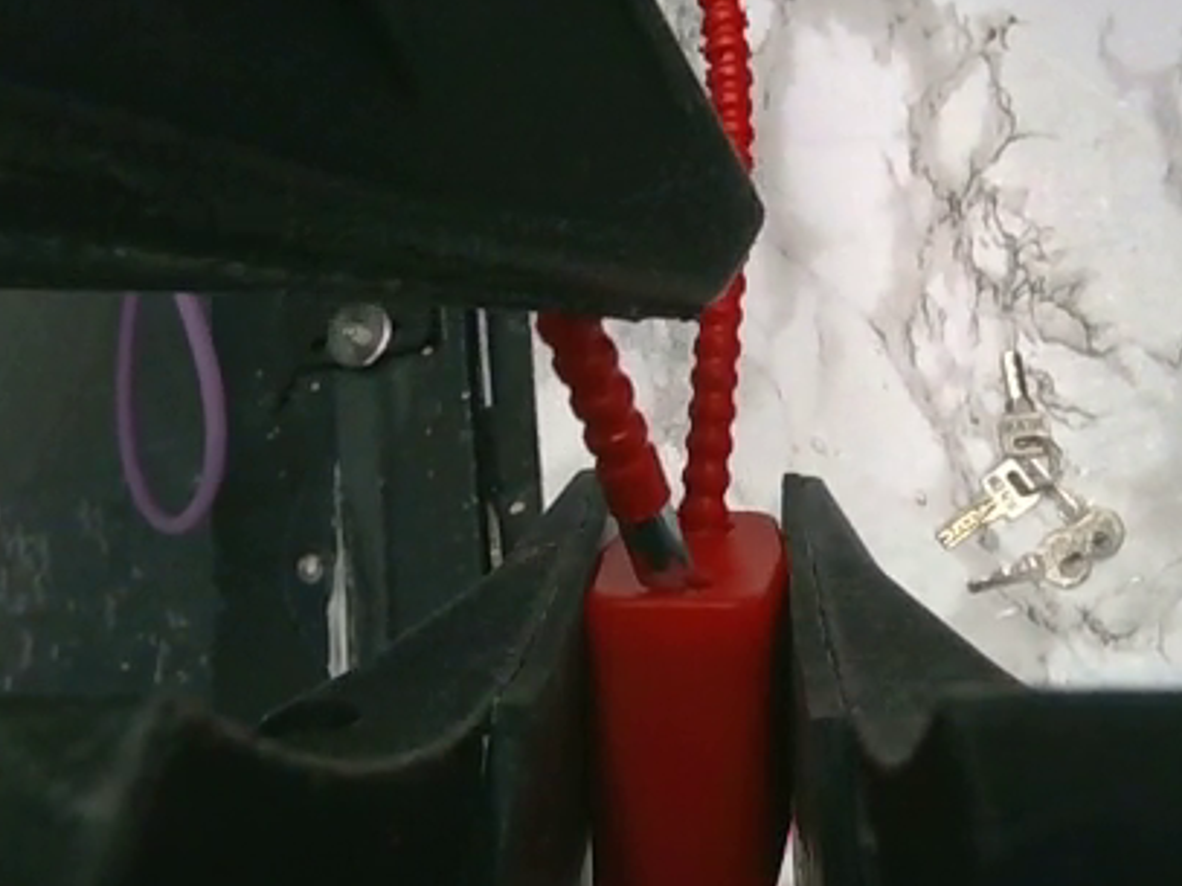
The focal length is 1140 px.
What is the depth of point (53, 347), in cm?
53.9
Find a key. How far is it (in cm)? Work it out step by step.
Location: (1015, 489)
Endpoints: (955, 545), (1029, 471)
Apparent size = sqrt((1029 - 955)^2 + (545 - 471)^2) = 105 px
Actual size: about 3.8 cm
Distance = focal length * actual size / apparent size = 1140 * 3.8 / 105 = 41.3 cm
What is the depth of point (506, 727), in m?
0.072
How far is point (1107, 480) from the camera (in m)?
0.414
